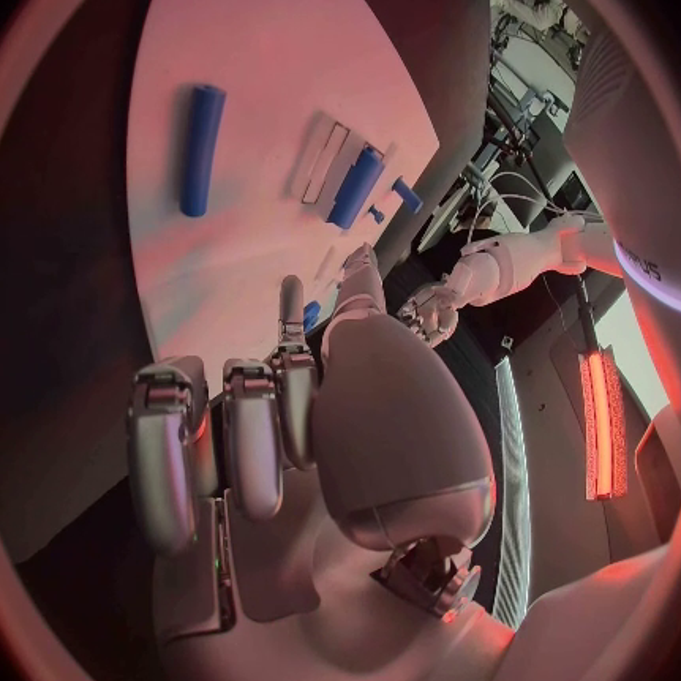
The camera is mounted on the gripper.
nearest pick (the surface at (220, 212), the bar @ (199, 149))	the bar @ (199, 149)
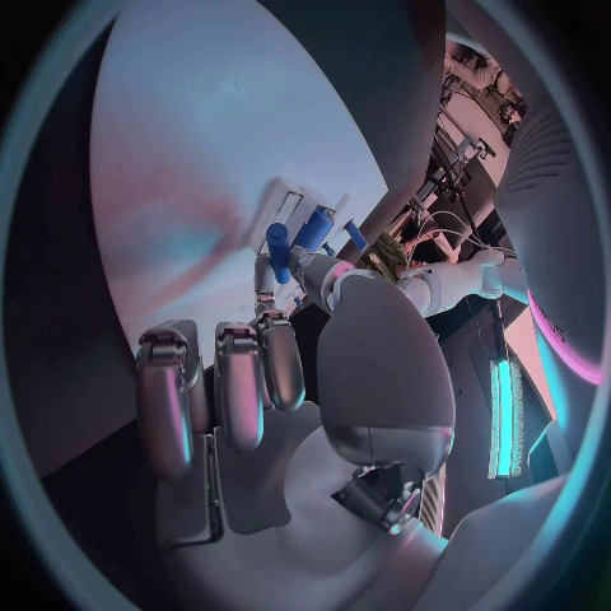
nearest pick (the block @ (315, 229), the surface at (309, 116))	the surface at (309, 116)
